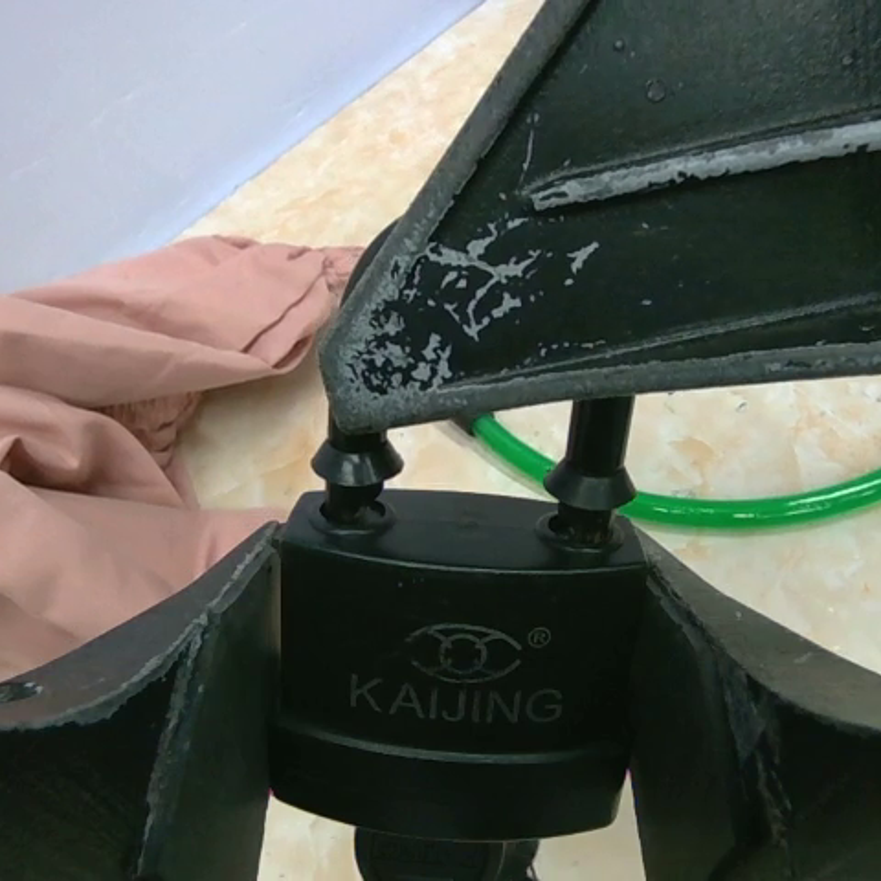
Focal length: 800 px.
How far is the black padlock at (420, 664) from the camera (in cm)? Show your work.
Actual size ≈ 5.1 cm
Edge pixels: (282, 656), (628, 676)
Size in the image = √((628 − 282)² + (676 − 656)²) = 347 px
Distance = focal length × actual size / size in the image = 800 × 5.1 / 347 = 11.8 cm
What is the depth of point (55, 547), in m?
0.298
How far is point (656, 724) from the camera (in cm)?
10.7
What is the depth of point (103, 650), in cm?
8.8
